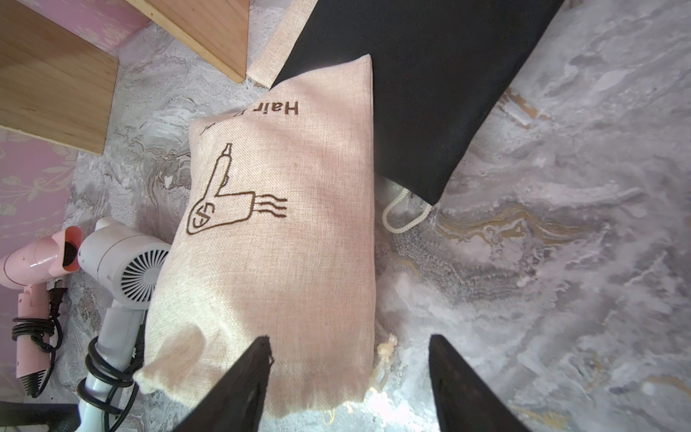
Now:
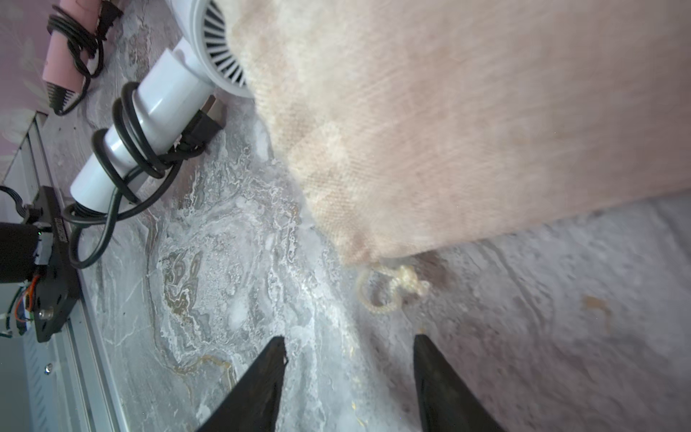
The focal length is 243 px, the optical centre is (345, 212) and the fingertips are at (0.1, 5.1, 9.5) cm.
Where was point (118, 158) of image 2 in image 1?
[98, 391]
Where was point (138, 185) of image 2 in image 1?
[118, 400]
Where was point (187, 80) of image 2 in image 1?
[125, 315]
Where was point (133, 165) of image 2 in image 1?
[109, 389]
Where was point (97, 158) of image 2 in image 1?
[84, 400]
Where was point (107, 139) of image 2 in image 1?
[87, 384]
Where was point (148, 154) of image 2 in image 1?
[117, 375]
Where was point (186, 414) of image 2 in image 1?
out of view
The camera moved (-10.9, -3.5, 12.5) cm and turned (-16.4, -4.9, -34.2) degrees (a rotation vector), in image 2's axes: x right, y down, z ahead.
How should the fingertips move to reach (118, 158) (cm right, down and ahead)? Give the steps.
Same point in image 1: (98, 391)
Lens distortion: small
Corrected for the turn = (98, 391) rotated by (16.4, 4.9, 34.2) degrees = (121, 163)
Disparity in y = 163 - 158 = 5 px, too small to triangulate
Depth ≈ 16.6 cm
Right of the camera ≈ -15.6 cm
Down from the camera ≈ -3.4 cm
Offset = (right, down, depth) - fingertips = (-15.6, -3.4, 16.6) - (0.1, 5.1, 9.5) = (-15.7, -8.5, 7.1) cm
Between the fingers? no
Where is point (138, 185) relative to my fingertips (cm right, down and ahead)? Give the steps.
Same point in image 1: (118, 400)
Lens distortion: small
Corrected for the turn = (118, 400) rotated by (16.4, 4.9, 34.2) degrees = (133, 179)
Disparity in y = 179 - 185 = -6 px, too small to triangulate
Depth ≈ 18.4 cm
Right of the camera = (x - centre x) * depth / focal length = (138 - 345) * 18.4 / 243 = -15.7 cm
Down from the camera = (y - centre y) * depth / focal length = (185 - 212) * 18.4 / 243 = -2.0 cm
Offset = (right, down, depth) - fingertips = (-15.7, -2.0, 18.4) - (0.1, 5.1, 9.5) = (-15.8, -7.1, 8.9) cm
Between the fingers? no
